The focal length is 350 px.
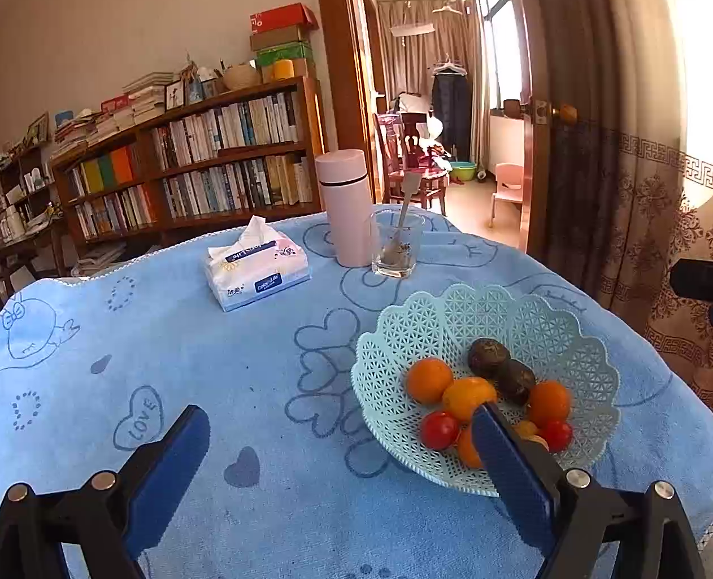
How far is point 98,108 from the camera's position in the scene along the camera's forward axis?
52.30 inches

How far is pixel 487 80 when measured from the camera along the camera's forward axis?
366.7 cm

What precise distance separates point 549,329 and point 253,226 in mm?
405

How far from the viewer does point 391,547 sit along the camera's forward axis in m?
0.18

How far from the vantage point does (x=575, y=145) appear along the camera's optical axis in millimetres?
871

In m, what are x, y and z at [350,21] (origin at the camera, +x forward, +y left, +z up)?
(1.139, 0.011, 1.124)

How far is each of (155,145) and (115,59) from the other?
665mm

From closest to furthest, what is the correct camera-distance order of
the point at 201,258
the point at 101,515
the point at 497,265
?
the point at 101,515 → the point at 497,265 → the point at 201,258

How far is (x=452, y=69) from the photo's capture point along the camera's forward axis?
387.9 cm

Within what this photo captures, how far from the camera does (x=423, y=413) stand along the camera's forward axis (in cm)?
27.1

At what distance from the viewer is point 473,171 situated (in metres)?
4.28

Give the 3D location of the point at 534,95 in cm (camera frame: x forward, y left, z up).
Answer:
(61.3, -39.9, 43.7)

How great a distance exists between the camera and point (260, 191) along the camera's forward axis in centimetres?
141.5

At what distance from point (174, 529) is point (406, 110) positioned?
16.473 feet

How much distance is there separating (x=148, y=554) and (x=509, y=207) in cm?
339.6

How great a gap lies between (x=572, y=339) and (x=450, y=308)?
0.12m

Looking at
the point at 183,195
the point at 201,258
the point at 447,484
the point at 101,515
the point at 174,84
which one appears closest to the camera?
the point at 101,515

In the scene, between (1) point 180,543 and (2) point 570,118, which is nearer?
(1) point 180,543

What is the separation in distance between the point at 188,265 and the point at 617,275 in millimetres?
1038

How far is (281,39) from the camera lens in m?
1.08

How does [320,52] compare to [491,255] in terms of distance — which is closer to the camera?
[491,255]

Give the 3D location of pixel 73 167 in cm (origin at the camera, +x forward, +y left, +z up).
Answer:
(145.2, 165.2, 75.9)

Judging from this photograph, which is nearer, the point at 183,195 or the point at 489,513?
the point at 489,513
